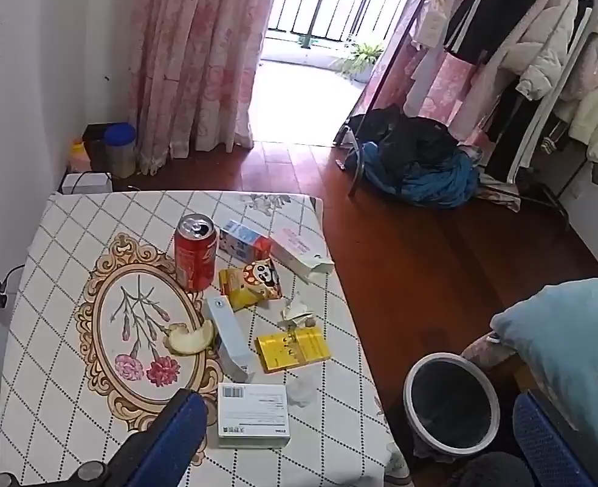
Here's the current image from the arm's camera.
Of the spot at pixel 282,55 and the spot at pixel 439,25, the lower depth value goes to the spot at pixel 439,25.
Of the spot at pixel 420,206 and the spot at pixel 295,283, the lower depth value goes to the spot at pixel 295,283.
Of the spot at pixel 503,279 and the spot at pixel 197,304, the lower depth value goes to the spot at pixel 197,304.
